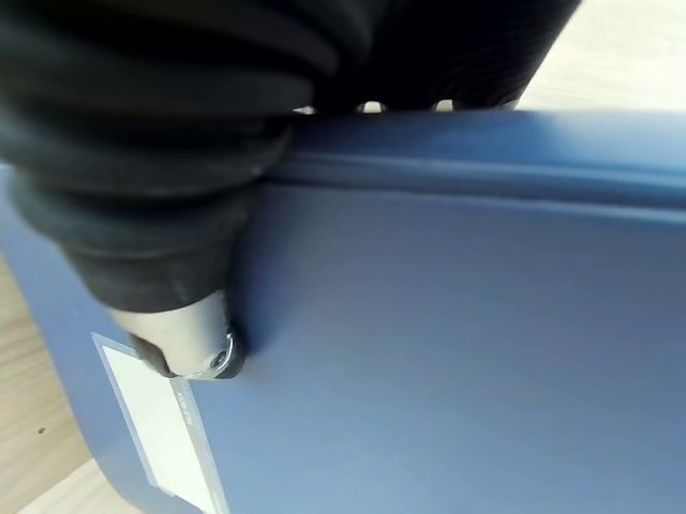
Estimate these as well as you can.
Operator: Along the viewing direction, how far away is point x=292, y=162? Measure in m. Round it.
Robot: 0.07 m.
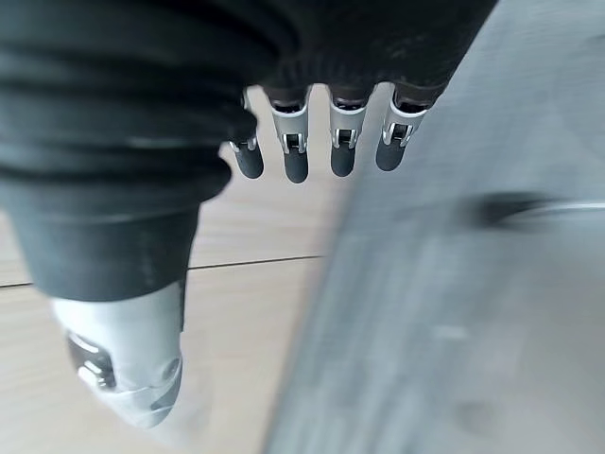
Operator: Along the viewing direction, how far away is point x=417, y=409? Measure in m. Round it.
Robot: 0.62 m.
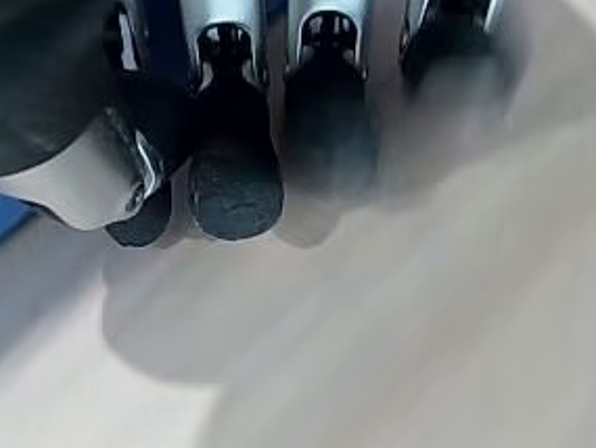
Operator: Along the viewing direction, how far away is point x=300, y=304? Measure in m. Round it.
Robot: 0.14 m.
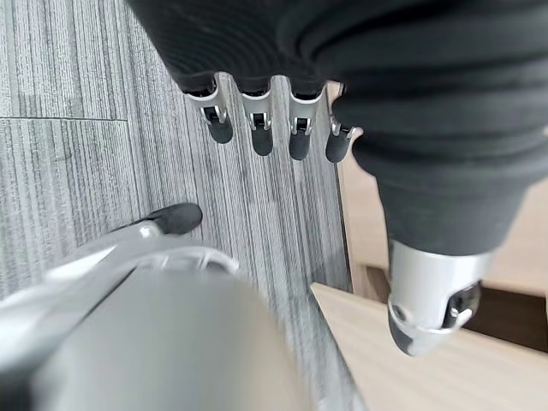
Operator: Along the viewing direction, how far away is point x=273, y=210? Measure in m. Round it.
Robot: 0.67 m.
